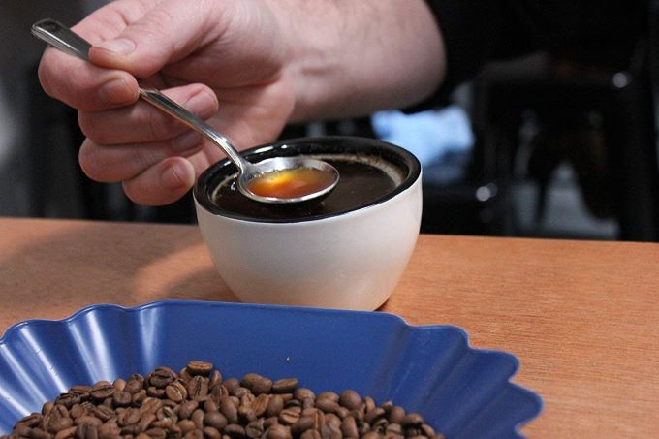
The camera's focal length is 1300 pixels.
> How long is it, the cup rim located at <299, 149>?
Approximately 9.5 centimeters.
> How long is it, the spoon handle located at <150, 94>?
Approximately 11.4 centimeters.
> the white ceramic cup how wide
Approximately 8.4 centimeters.
